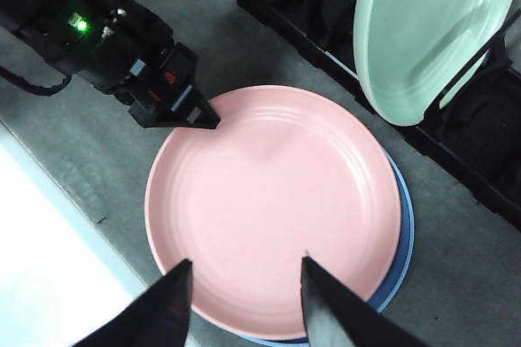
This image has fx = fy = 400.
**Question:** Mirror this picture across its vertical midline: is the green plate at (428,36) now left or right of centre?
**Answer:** Left.

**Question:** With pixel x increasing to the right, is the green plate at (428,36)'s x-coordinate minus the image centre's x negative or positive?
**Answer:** Positive.

